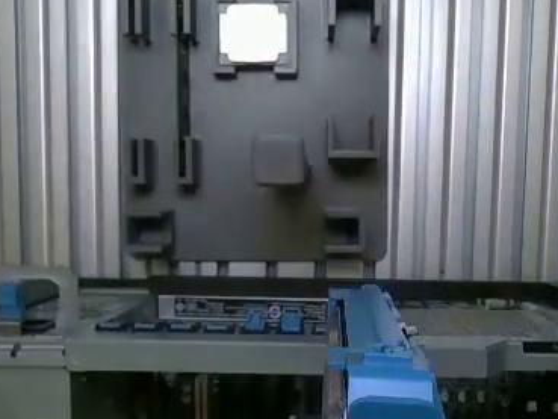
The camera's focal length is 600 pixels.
Please report the distance between the lens and the surface at (27, 407).
Answer:
323 millimeters
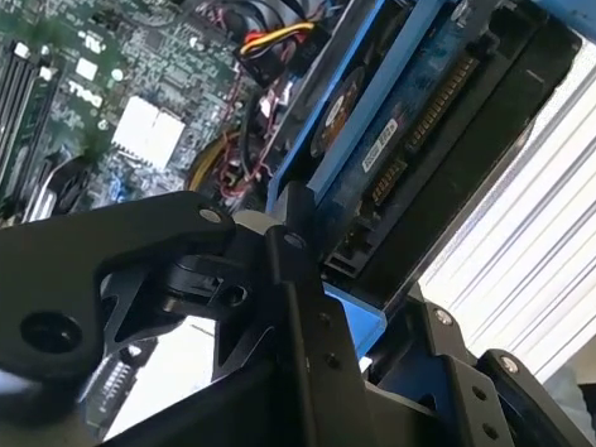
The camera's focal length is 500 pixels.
Please report the distance between the lens and the surface at (33, 184).
Answer:
425 millimeters
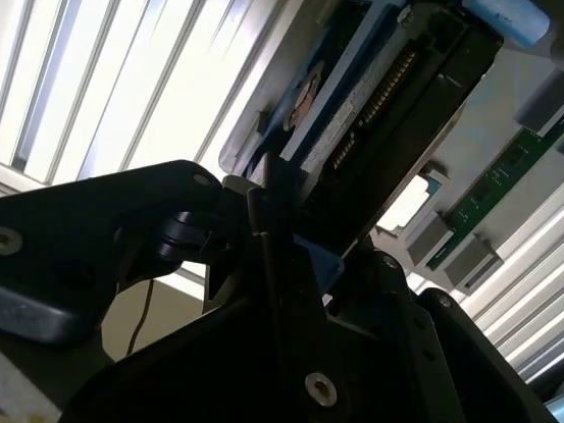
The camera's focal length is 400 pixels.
Please report the distance between the lens and the surface at (508, 294).
Answer:
320 millimeters
